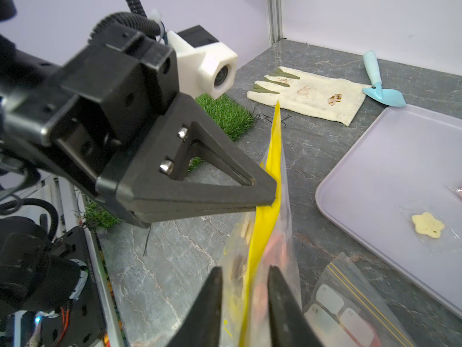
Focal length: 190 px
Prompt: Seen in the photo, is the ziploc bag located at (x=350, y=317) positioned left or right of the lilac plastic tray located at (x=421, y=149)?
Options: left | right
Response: left

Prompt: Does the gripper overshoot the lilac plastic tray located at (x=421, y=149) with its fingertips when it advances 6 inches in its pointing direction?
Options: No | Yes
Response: No

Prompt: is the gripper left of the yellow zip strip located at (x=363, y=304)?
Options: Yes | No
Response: Yes

